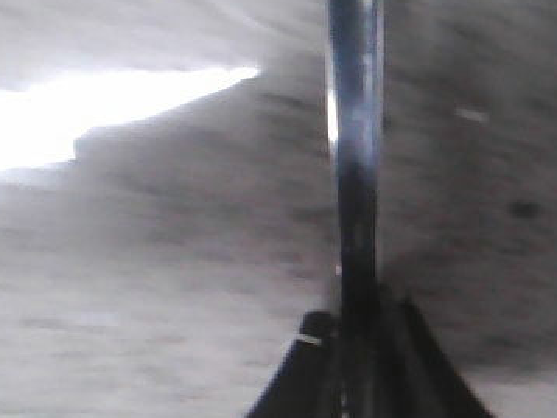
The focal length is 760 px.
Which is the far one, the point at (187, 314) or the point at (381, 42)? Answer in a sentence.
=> The more distant is the point at (187, 314).
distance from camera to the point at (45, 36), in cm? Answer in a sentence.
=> The point at (45, 36) sits about 11.6 cm away.
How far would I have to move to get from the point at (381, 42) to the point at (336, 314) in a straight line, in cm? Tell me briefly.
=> Looks like 4.8 cm.
